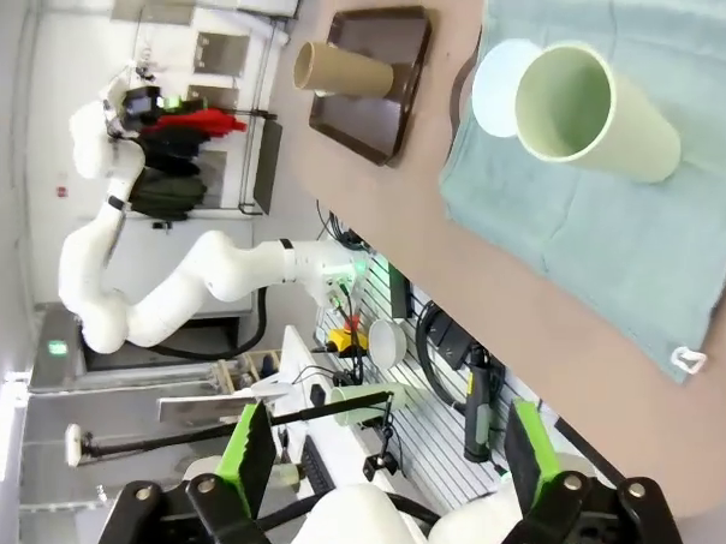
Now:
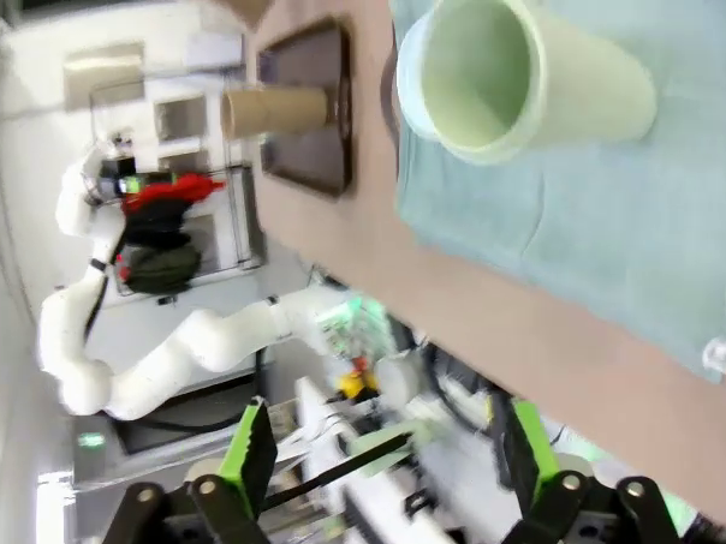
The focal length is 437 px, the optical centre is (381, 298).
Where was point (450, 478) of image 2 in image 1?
[417, 442]
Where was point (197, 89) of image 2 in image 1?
[243, 28]
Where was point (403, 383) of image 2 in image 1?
[392, 347]
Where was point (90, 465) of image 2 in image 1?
[50, 372]
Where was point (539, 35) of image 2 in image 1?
[614, 94]
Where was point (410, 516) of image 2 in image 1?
[369, 475]
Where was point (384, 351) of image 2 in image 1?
[380, 314]
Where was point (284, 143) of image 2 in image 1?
[335, 102]
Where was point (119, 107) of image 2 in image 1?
[164, 27]
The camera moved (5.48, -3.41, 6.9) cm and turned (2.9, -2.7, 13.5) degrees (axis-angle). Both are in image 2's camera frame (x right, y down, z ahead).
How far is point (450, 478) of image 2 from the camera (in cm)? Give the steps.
Same point in image 1: (417, 442)
Lens distortion: too large to triangulate
Depth ≈ 87.4 cm
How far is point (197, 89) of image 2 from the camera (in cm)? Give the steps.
Same point in image 1: (243, 28)
Lens distortion: too large to triangulate
Depth ≈ 339.2 cm
